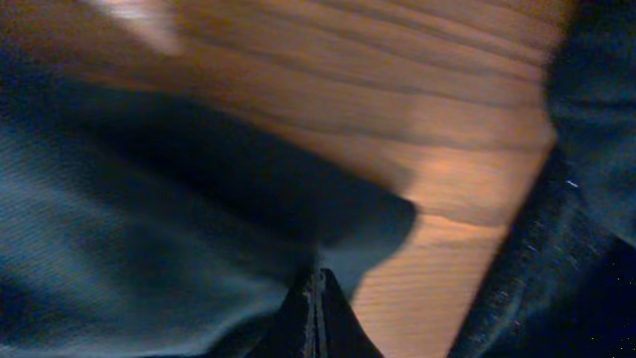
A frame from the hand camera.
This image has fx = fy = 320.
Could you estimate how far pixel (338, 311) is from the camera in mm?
68 millimetres
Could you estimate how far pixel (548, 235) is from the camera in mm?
152 millimetres
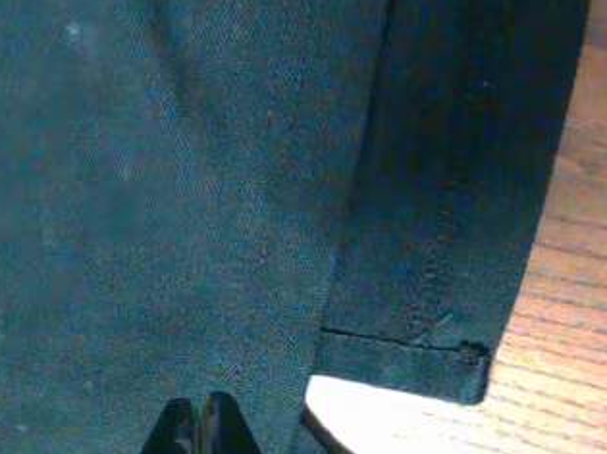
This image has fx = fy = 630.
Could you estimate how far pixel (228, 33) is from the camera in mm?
128 millimetres
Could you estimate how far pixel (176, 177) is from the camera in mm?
133 millimetres
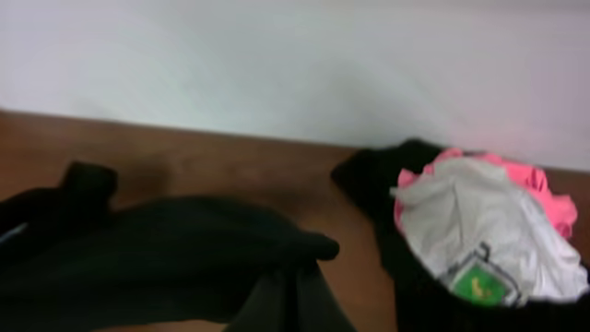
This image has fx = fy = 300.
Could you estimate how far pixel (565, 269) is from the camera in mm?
486 millimetres
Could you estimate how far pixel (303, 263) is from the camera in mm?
82 millimetres
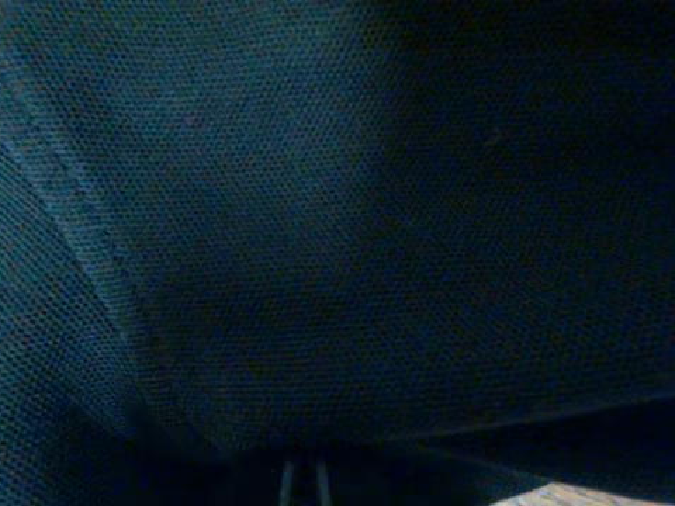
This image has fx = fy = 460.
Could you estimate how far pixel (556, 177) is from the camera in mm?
89 millimetres
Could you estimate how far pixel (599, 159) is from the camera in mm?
90 millimetres
